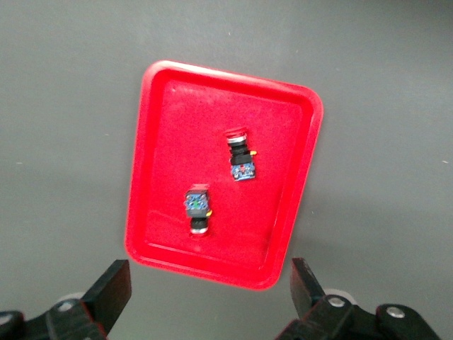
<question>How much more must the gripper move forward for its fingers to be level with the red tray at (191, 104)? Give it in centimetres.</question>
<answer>27.9 cm in the pointing direction.</answer>
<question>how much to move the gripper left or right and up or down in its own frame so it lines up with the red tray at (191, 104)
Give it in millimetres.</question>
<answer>It's 49 mm to the left and 146 mm up.</answer>
